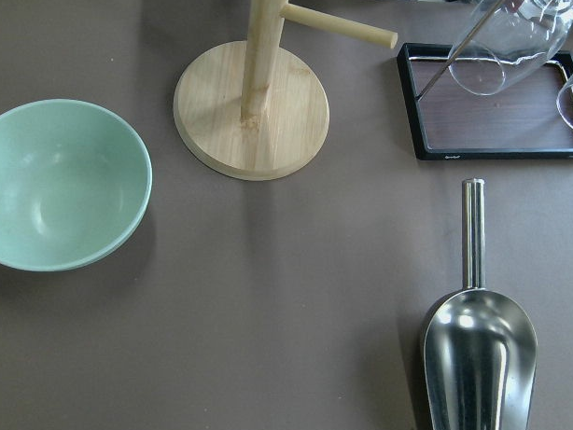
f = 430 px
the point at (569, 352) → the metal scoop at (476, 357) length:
11.1 cm.
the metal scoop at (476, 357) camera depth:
35.2 cm.
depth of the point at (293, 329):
35.8 cm.
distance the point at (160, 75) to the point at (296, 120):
13.8 cm.
